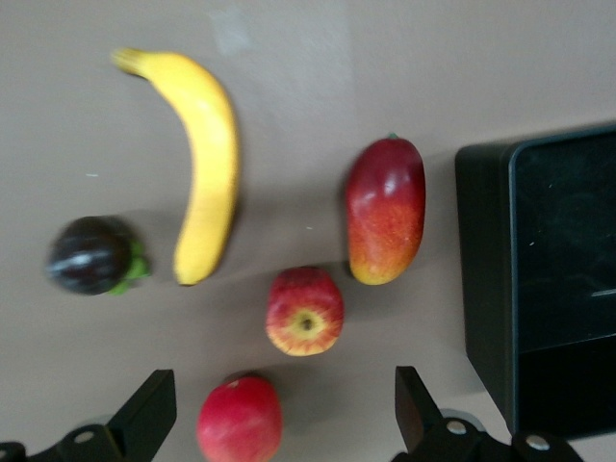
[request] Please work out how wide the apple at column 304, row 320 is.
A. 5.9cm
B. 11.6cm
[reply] A
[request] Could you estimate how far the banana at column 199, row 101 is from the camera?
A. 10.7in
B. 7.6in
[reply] A
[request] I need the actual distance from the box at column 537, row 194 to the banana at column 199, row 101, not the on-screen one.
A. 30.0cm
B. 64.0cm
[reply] A
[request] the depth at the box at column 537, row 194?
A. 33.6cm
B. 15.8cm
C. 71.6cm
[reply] A
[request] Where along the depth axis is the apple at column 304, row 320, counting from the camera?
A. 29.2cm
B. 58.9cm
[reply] A
